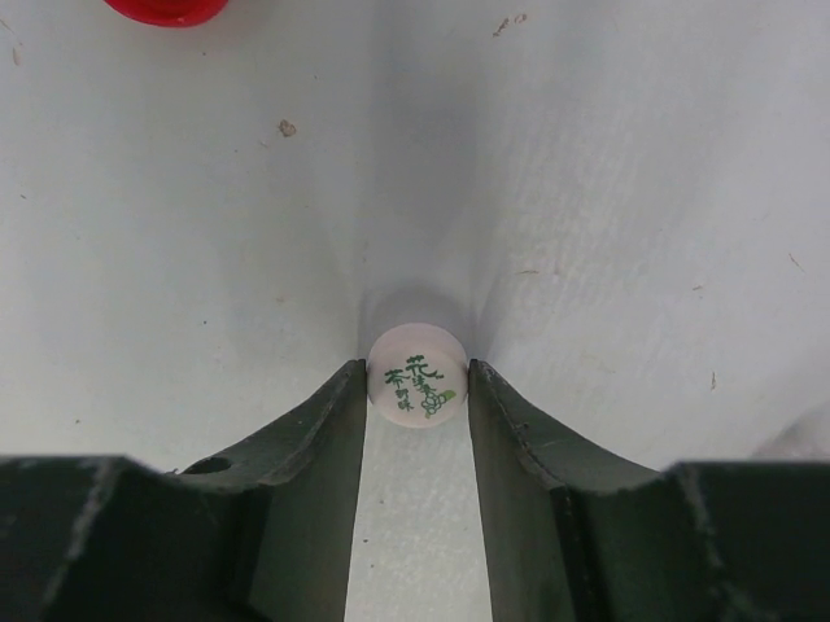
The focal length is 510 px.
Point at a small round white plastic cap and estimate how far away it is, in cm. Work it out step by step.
Location: (416, 359)
Opposite edges: (418, 324), (418, 426)
Apparent span = 426 - 324 = 102 px
Actual span: about 3.1 cm
Distance = focal length * actual span / apparent span = 510 * 3.1 / 102 = 15.5 cm
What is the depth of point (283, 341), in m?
0.154
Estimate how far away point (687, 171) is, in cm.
13.2
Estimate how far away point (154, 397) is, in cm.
16.2
